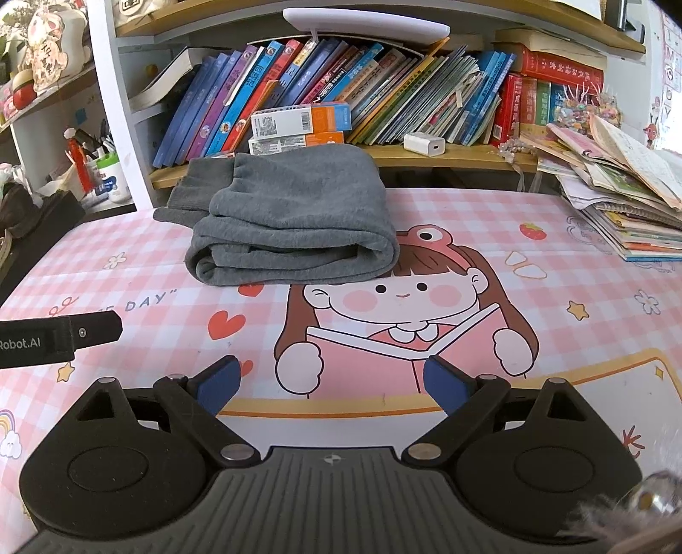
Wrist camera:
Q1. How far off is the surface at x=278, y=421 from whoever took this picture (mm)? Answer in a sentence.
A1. The camera sees the surface at x=278, y=421 at a depth of 189 millimetres.

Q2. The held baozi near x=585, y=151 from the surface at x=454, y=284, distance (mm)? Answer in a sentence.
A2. I don't see the held baozi anywhere in the frame.

